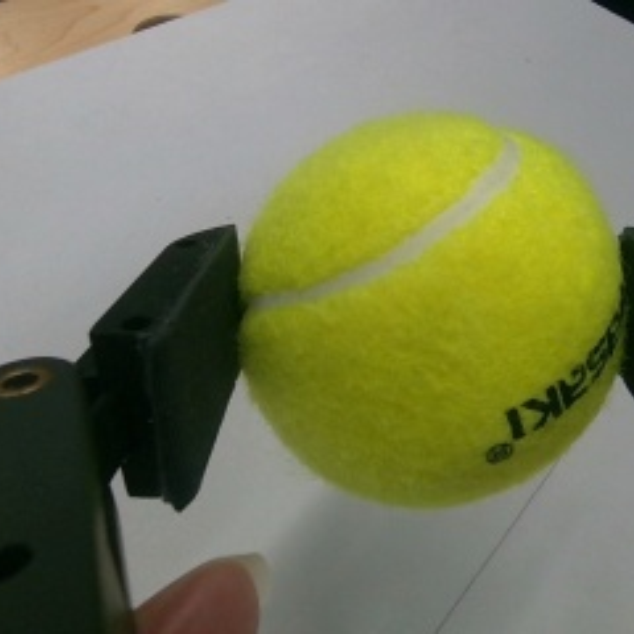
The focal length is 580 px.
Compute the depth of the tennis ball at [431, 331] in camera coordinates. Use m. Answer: 0.067 metres.
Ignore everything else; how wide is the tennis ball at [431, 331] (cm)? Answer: 5.3 centimetres.
